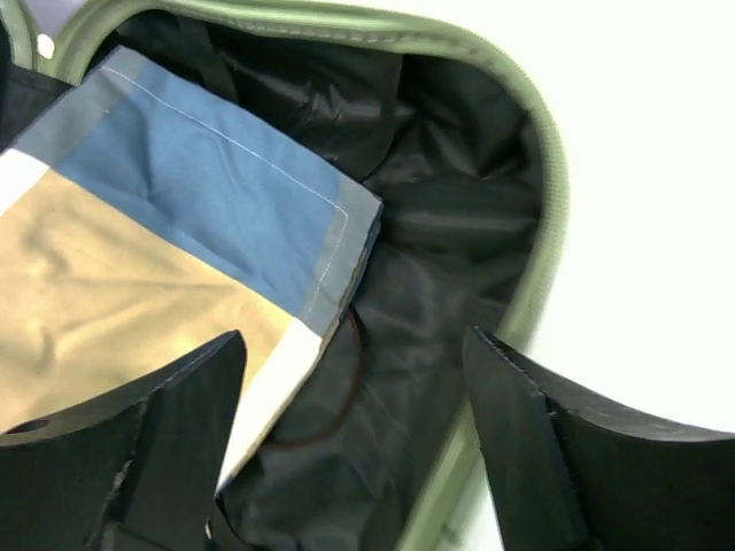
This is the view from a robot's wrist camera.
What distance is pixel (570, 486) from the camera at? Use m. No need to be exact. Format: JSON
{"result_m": 0.07}
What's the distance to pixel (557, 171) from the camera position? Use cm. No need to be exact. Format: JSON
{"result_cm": 17}
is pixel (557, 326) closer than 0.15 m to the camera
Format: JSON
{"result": false}
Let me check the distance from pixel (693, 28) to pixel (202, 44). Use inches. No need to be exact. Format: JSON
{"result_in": 12}
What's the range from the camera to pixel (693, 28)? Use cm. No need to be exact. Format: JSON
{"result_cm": 25}
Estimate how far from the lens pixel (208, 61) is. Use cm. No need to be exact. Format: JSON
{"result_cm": 32}
